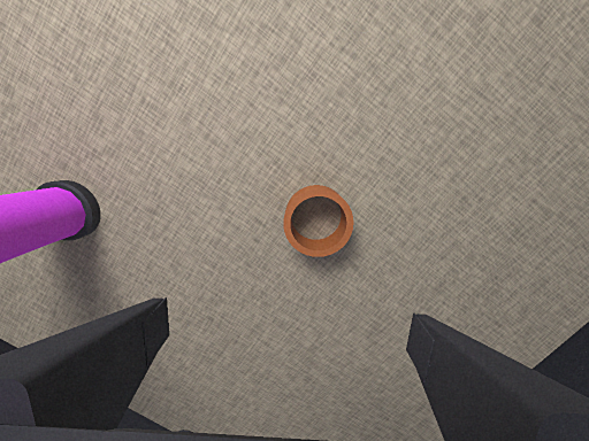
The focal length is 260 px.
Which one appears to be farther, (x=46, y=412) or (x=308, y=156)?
(x=308, y=156)

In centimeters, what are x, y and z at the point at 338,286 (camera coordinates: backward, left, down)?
(-42.8, -7.2, 10.8)

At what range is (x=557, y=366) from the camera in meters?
1.234

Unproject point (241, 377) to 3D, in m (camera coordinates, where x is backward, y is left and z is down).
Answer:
(-0.476, 0.097, 0.285)

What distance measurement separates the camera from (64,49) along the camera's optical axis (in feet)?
1.141

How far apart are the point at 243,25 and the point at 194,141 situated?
0.163 m

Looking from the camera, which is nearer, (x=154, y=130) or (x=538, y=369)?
(x=154, y=130)

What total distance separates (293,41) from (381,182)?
0.731 feet

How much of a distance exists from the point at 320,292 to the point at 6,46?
55.7cm

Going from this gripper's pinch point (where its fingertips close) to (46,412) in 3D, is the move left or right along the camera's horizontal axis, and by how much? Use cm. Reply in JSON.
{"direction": "left", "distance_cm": 4.9}

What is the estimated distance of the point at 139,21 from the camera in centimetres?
33.8

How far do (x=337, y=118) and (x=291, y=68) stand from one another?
0.090m

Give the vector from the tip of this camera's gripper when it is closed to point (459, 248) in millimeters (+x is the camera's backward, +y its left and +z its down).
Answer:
(-304, -260, 2)

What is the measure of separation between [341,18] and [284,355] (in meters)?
0.519

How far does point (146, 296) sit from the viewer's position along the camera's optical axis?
438 mm

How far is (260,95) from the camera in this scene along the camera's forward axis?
0.358 metres

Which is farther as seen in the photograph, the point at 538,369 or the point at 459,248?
the point at 538,369

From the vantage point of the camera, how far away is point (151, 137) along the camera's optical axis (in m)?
0.374

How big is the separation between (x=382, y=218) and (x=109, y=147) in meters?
0.415

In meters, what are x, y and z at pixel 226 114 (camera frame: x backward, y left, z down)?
(-0.365, 0.095, -0.148)

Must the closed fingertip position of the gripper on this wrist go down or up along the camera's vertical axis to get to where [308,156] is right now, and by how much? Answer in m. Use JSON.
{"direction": "up", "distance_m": 0.134}

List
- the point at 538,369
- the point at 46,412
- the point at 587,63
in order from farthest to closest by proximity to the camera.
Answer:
the point at 538,369, the point at 587,63, the point at 46,412

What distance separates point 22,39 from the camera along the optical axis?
346 mm

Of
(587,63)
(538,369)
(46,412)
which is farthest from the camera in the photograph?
(538,369)

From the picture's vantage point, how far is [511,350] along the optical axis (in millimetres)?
454

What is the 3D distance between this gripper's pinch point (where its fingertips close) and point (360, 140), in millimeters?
322

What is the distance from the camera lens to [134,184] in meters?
0.391
